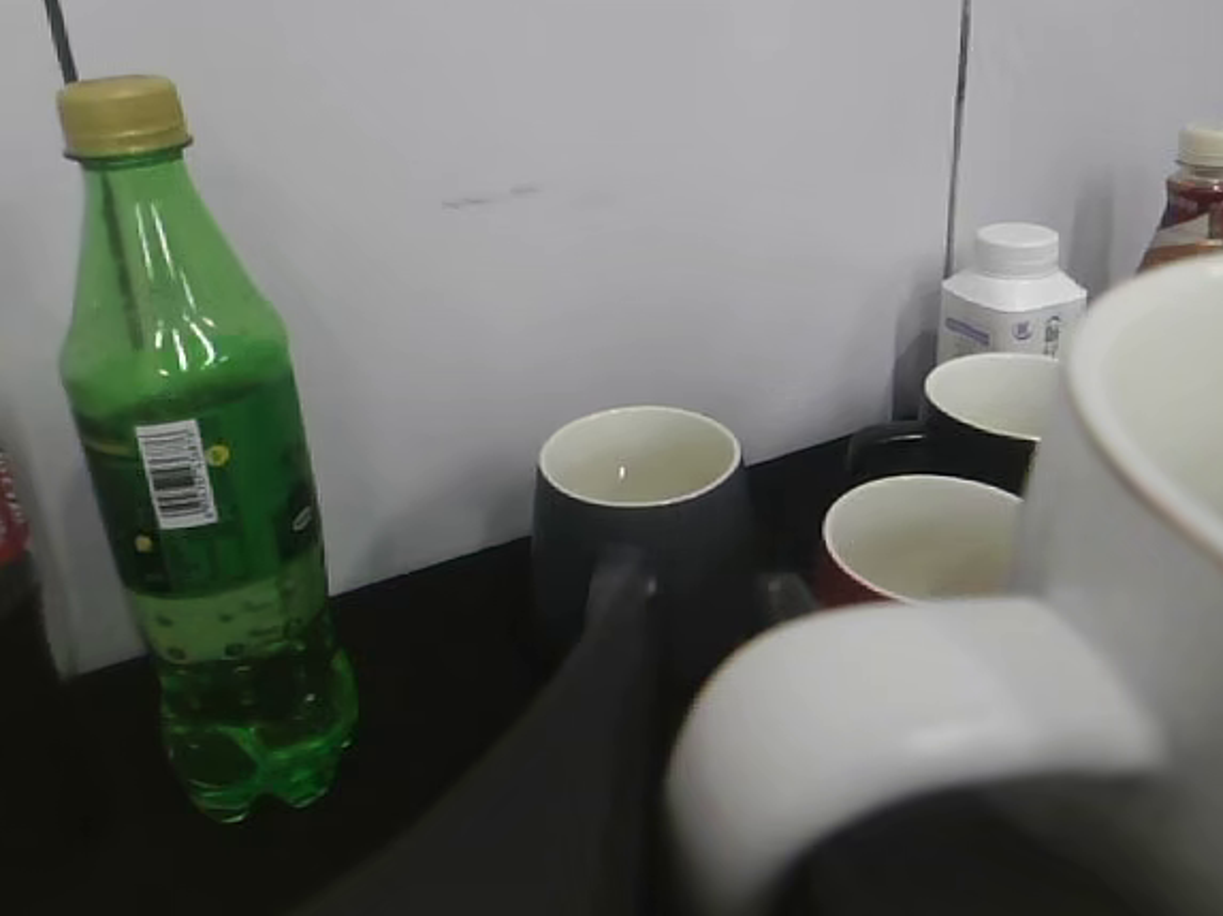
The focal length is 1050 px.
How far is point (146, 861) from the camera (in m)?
0.331
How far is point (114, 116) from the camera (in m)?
0.275
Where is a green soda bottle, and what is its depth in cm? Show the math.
Position in the image: (193, 468)
Endpoints: (117, 78), (264, 795)
Apparent span = sqrt((264 - 117)^2 + (795 - 78)^2) = 732 px
Physical span: about 22.6 cm
Distance from the camera = focal length * physical span / apparent span = 1050 * 22.6 / 732 = 32.4 cm
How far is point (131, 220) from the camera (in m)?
0.285
